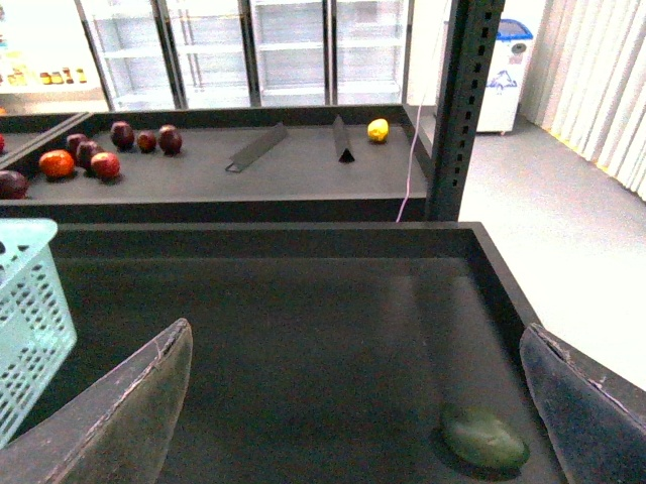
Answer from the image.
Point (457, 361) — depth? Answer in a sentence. The distance from the camera to point (457, 361) is 23.2 in.
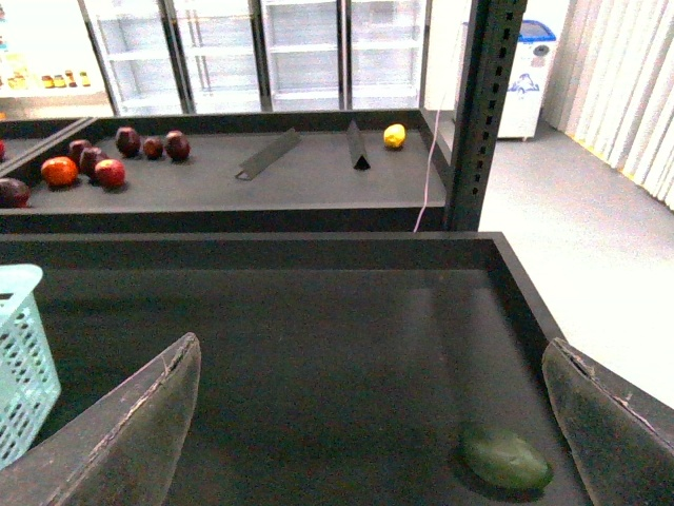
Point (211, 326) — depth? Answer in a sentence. The distance from the camera to point (211, 326) is 27.1 in.
